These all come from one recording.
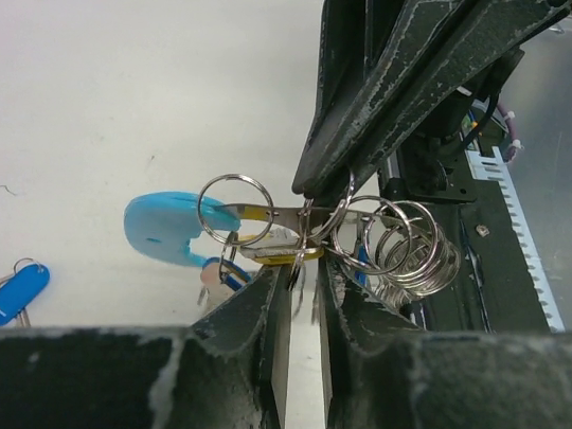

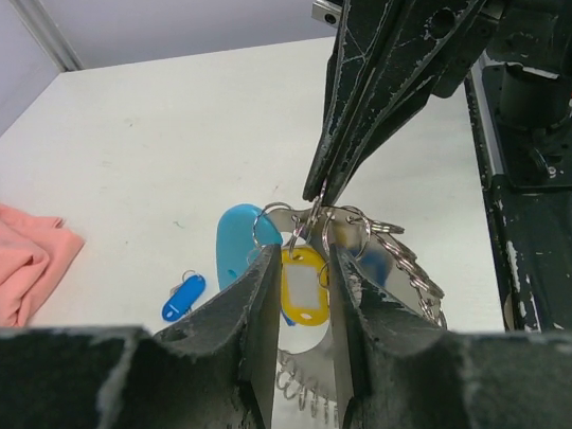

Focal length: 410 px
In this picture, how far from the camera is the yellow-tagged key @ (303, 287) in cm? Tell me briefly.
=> About 16.8 centimetres from the camera.
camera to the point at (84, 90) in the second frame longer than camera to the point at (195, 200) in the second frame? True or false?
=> true
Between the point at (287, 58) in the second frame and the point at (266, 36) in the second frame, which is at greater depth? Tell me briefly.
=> Probably the point at (266, 36) in the second frame.
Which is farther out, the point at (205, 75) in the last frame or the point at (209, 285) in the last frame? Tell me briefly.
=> The point at (205, 75) in the last frame is more distant.
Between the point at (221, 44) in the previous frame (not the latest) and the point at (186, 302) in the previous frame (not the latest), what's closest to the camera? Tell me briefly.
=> The point at (186, 302) in the previous frame (not the latest), by the look of it.
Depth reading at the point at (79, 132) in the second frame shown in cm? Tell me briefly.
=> Somewhere near 61.8 centimetres.
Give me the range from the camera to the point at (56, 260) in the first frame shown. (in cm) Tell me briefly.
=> Its depth is about 30.6 centimetres.
